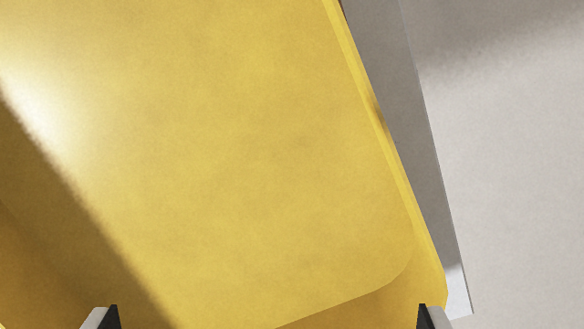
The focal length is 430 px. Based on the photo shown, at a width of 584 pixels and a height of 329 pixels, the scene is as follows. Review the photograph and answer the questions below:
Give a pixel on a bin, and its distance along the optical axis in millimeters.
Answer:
[201,171], 295 millimeters

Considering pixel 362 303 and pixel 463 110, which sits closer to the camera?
pixel 362 303

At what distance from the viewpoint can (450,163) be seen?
1.250m

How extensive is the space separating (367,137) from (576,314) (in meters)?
1.591

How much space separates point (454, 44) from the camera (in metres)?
1.122

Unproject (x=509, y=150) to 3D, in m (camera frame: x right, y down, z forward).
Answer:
(0.626, -0.041, 1.238)

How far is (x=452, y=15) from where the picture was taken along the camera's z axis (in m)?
1.095

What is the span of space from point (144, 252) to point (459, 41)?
104.3 cm

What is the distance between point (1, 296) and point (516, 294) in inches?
60.29

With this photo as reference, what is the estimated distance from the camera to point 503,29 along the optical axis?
1.111 metres

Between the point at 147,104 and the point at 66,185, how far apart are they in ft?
0.279

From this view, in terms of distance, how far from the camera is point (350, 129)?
285 millimetres

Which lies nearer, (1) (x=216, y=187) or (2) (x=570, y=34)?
(1) (x=216, y=187)

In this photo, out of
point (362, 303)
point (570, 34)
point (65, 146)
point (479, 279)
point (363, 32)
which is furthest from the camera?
point (479, 279)

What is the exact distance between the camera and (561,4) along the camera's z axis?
3.575 ft

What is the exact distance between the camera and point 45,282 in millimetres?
307

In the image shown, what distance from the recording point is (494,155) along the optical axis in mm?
1243

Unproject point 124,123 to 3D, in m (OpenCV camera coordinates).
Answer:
(-0.109, -0.027, 0.281)
